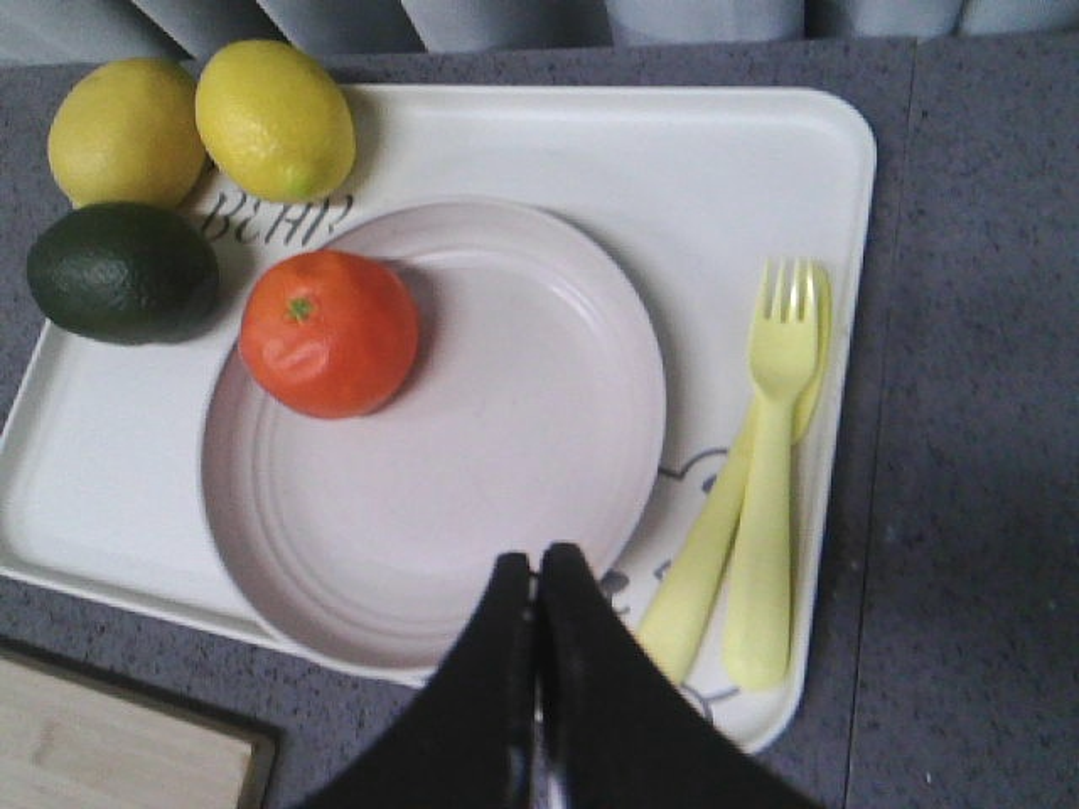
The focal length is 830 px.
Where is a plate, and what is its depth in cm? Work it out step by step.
Location: (361, 530)
Edges: (216, 542), (644, 310)
Size in the image = √((644 − 216)² + (542 − 310)²) = 487 px
Actual size ≈ 19.7 cm
Depth = focal length × actual size / size in the image = 830 × 19.7 / 487 = 33.6 cm
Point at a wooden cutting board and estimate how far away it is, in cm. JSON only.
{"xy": [88, 742], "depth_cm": 33.8}
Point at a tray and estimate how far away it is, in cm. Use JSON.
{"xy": [698, 184], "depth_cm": 35.0}
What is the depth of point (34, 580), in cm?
37.5
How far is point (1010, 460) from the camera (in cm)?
29.0
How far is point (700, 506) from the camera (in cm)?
31.1
